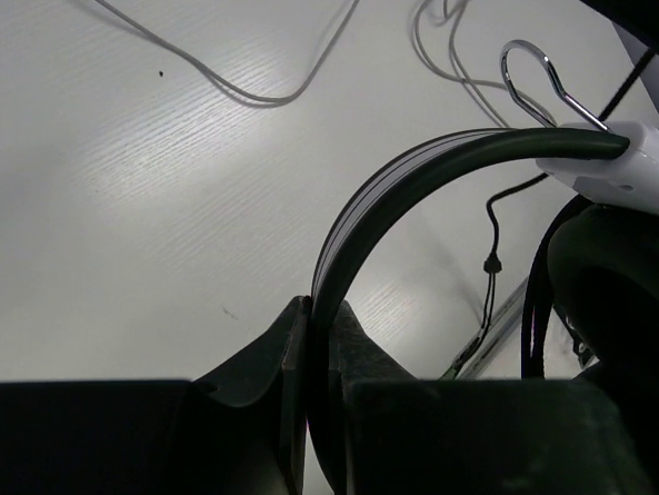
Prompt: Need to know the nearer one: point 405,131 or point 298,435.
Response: Point 298,435.

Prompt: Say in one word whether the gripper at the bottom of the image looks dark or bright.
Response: Dark

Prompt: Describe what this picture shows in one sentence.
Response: A dark gripper closes around a curved black band that looks like a headset's headband, above a pale table with grey cables and a black cord on it.

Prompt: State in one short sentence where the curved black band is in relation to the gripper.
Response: The curved black band is between the gripper's two jaws.

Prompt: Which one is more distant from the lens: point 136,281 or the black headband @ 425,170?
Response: Point 136,281.

